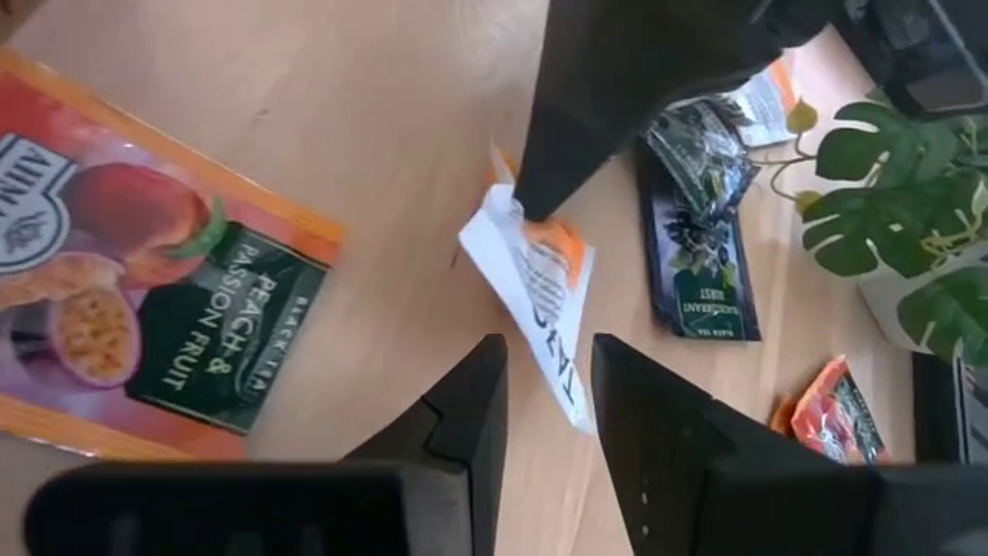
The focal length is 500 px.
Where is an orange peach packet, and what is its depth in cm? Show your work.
Location: (156, 294)
Edge pixels: (33, 439), (175, 140)
Span in the image = √((175 − 33)² + (439 − 140)²) = 331 px
Real span ≈ 6.5 cm
Depth = focal length × real span ÷ span in the image = 500 × 6.5 ÷ 331 = 9.8 cm
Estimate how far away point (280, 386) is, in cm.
11.6
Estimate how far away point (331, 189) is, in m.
0.132
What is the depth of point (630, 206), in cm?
19.9
